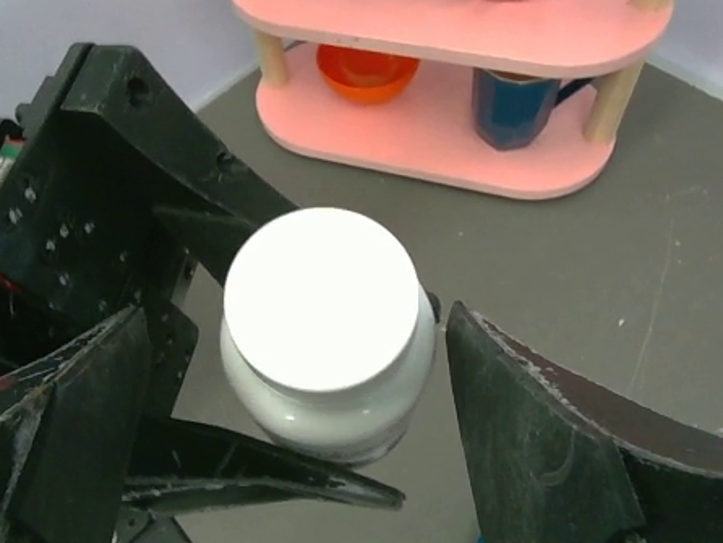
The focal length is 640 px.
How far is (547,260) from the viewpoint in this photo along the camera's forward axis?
2.086 feet

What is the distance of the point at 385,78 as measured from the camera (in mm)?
661

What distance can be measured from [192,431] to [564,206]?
57.6 cm

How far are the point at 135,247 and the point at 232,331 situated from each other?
65 mm

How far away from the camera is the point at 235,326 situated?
0.124 metres

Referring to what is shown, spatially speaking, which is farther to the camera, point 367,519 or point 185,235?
point 367,519

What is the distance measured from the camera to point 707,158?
26.86 inches

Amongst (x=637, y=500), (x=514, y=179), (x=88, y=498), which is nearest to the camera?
(x=637, y=500)

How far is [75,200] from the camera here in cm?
15.0

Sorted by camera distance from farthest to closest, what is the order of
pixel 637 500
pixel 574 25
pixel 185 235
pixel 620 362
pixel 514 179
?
1. pixel 514 179
2. pixel 620 362
3. pixel 574 25
4. pixel 185 235
5. pixel 637 500

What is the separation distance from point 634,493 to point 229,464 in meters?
0.111

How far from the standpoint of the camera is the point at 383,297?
0.411ft

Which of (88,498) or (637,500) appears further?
(88,498)

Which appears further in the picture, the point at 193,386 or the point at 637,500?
the point at 193,386

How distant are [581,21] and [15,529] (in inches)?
21.62

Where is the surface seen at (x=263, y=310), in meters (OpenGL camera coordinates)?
(-0.019, -0.008, -0.125)

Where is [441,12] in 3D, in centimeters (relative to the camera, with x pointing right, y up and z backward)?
(6.8, 22.2, -53.6)

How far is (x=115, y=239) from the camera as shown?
0.166 m

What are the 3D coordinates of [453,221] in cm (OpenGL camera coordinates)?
(9.3, 5.3, -66.3)

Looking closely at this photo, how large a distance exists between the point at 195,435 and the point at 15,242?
0.062m

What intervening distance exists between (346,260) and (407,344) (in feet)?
0.068

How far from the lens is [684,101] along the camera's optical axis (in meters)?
0.722

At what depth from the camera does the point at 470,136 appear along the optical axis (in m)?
0.678
